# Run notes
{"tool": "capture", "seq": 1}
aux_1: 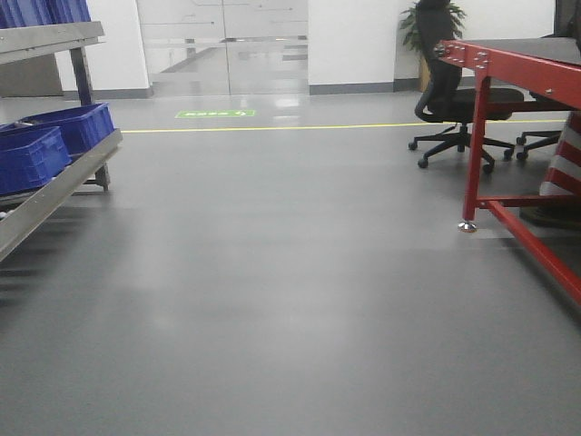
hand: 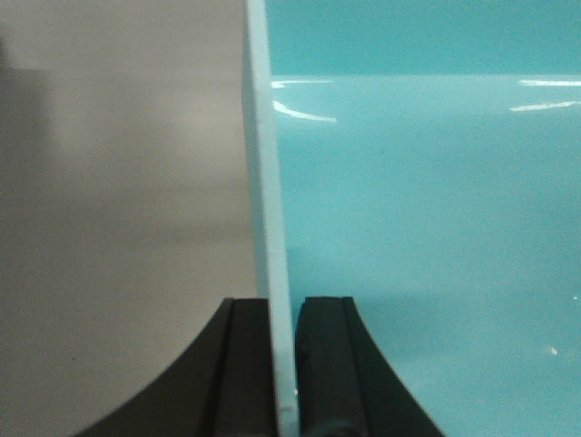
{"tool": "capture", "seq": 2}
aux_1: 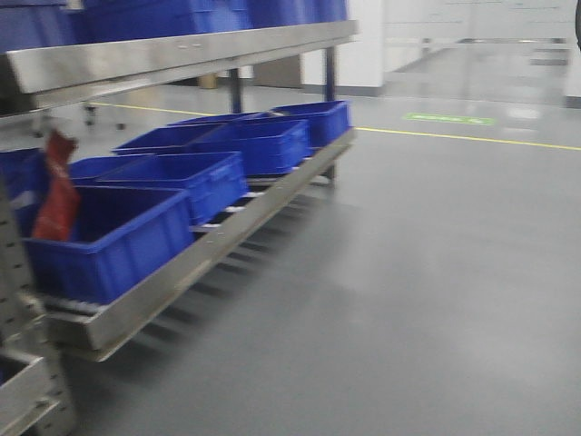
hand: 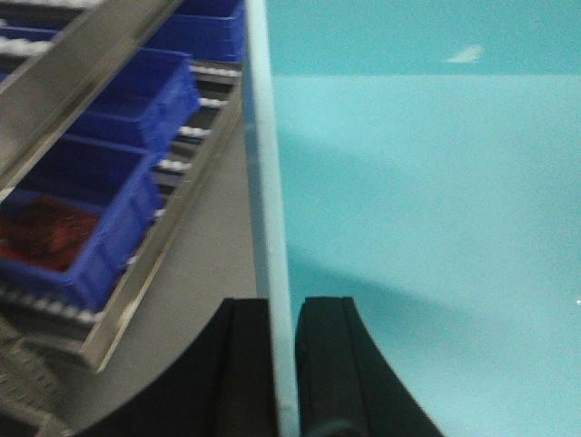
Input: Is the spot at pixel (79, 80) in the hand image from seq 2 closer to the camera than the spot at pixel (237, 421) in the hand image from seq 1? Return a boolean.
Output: false
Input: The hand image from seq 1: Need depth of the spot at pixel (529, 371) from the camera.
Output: 19.8 centimetres
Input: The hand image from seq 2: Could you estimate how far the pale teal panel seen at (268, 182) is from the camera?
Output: 11.4 centimetres
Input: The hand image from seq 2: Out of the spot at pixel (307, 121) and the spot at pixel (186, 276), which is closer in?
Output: the spot at pixel (307, 121)
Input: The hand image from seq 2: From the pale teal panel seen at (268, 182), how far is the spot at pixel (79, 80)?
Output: 62.1 centimetres
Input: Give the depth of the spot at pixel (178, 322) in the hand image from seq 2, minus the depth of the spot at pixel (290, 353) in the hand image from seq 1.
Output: 114.4 centimetres
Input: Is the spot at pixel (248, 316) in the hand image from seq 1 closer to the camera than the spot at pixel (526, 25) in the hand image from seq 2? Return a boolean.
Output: true
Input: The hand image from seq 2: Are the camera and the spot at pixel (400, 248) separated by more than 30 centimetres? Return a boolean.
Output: false
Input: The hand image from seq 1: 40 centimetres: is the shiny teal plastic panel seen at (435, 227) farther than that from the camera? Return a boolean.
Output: false
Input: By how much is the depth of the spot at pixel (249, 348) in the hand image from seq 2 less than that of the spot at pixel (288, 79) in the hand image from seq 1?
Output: 11.4 centimetres
